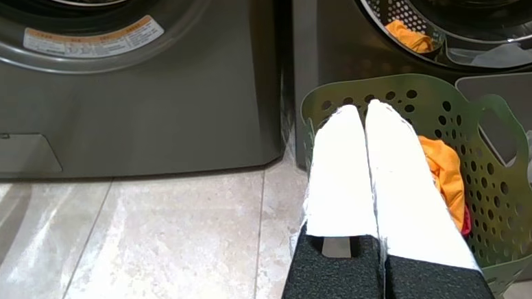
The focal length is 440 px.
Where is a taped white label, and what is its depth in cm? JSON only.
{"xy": [110, 44], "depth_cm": 79.7}
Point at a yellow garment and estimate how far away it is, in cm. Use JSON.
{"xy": [417, 40], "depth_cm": 78.4}
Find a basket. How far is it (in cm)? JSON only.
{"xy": [512, 224], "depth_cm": 62.4}
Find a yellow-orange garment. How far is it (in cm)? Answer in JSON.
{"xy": [442, 157], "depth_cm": 71.8}
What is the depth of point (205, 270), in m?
0.825
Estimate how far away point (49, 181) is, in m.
0.976
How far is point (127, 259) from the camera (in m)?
0.837
